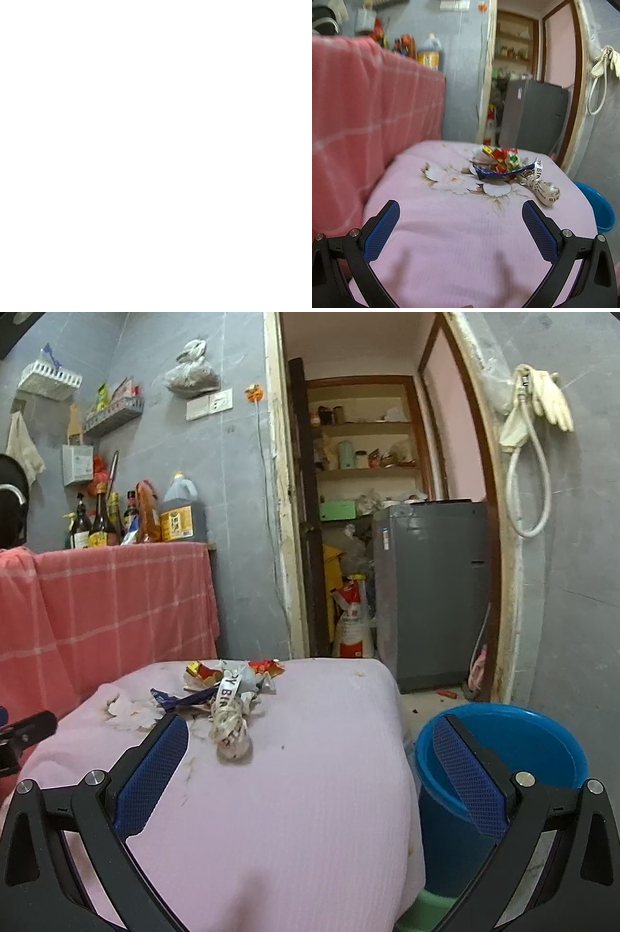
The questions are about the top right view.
farther from camera: the worktop located at column 463, row 249 or the crumpled white printed ribbon located at column 545, row 187?

crumpled white printed ribbon

Please identify which of the blue wrapper located at column 485, row 173 and the red checked cloth located at column 340, row 118 is nearest the camera.

red checked cloth

camera to the surface at column 512, row 209 distance pls
Report lengths in centimeters. Number only.

20.9

Would you say the surface at column 355, row 140 sits under 33 centimeters away from the camera? Yes or no?

Yes

Looking at this photo, would you say the surface at column 477, row 159 is nearer to the camera than the surface at column 479, row 56? Yes or no?

Yes

Determine whether the surface at column 440, row 154 is positioned at a distance of less than 60 centimeters from the camera. Yes or no?

Yes

How far is the worktop located at column 463, row 249 to the crumpled white printed ribbon located at column 545, row 187 in centimeters? Number only.

16.4

What's the camera depth reading for the surface at column 431, row 49 in centimeters? Number only.

58.8

